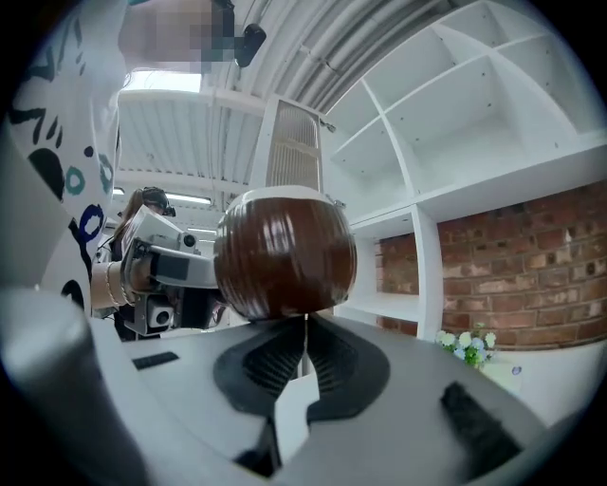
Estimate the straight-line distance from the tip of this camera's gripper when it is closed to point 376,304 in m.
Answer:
0.390

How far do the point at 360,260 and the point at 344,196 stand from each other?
10.54 inches

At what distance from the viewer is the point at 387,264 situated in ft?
2.017

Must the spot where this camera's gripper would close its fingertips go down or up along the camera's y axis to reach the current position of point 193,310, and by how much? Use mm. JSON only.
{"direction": "down", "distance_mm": 23}

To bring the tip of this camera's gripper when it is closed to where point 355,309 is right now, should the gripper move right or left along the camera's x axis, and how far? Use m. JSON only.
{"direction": "right", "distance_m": 0.197}

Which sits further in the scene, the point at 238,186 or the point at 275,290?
the point at 238,186

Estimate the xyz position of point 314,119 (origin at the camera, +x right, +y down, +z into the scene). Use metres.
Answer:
(0.049, -0.613, 0.586)

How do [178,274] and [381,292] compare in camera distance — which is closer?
[178,274]

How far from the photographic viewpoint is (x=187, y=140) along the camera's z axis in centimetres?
157.5

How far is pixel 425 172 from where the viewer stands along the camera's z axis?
41.7 cm

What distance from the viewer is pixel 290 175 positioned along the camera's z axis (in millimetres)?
469

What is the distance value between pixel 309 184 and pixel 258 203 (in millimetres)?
453

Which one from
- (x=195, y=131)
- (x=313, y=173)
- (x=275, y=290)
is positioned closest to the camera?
(x=275, y=290)

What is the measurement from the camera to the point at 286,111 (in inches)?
20.55

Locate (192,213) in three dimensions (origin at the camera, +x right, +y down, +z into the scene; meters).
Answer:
(-3.231, -0.822, 3.451)

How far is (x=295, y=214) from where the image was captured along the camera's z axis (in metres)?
0.084

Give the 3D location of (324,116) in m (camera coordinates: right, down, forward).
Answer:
(0.110, -0.682, 0.628)

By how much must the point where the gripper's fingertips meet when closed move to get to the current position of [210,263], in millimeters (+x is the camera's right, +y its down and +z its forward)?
(-76, -34, 5)

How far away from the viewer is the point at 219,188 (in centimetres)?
281.9

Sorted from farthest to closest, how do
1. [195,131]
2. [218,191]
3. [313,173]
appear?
1. [218,191]
2. [195,131]
3. [313,173]

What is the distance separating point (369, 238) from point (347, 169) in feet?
1.101

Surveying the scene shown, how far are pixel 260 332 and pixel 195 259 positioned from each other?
0.290 feet

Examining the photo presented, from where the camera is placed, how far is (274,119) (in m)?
0.478

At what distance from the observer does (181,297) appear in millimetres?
118

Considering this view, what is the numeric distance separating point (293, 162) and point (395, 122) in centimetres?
38.2

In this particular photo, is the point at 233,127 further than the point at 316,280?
Yes

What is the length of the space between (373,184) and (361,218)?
35.8cm
